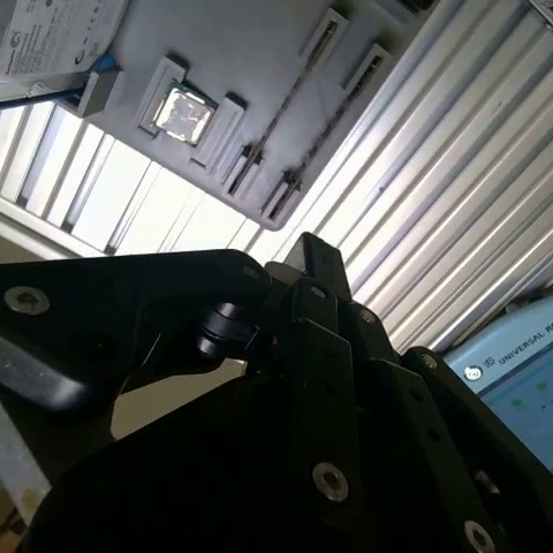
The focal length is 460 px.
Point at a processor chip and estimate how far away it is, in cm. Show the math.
Location: (184, 114)
Endpoints: (162, 103), (205, 126)
Span in pixels = √((205 − 162)² + (126 − 103)²) = 49 px
Actual span ≈ 3.3 cm
Distance = focal length × actual span / span in pixels = 460 × 3.3 / 49 = 31.0 cm
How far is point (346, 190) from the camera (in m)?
0.367
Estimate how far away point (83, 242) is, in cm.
39.1
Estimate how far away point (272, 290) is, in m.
0.116
